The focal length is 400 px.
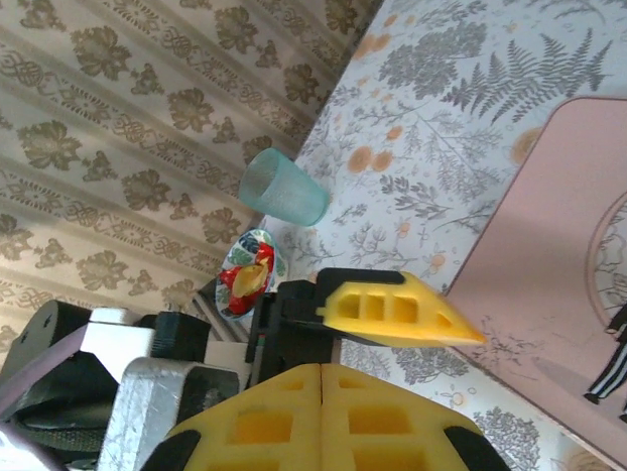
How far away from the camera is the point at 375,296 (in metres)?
0.167

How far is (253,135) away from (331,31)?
22.8 cm

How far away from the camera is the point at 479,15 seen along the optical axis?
0.453 meters

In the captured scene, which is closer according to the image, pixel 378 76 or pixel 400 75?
pixel 400 75

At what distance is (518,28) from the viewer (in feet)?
1.325

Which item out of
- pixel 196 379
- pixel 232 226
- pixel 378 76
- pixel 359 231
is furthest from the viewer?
pixel 232 226

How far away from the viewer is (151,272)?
0.643 metres

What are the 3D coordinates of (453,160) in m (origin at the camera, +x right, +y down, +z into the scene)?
(0.143, -0.076, 0.401)

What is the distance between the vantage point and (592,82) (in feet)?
1.071

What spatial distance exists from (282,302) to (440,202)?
262mm

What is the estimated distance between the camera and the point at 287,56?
653 mm

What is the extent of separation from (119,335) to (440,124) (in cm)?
39.6

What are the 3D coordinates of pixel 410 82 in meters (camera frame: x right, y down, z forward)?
(0.124, -0.195, 0.497)

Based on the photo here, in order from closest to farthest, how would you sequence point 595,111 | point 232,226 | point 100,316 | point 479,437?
point 479,437 < point 100,316 < point 595,111 < point 232,226

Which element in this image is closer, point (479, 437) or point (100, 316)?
point (479, 437)

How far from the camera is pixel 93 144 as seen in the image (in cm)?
54.6

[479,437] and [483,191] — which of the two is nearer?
[479,437]

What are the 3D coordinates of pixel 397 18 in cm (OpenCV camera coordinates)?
(12.4, -31.9, 57.4)

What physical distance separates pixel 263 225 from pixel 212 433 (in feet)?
1.833

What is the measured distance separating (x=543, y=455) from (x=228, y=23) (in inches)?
25.09

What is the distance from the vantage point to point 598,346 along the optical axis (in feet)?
0.614

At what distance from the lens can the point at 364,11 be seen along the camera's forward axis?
0.700 meters

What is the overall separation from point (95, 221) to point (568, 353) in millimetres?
594
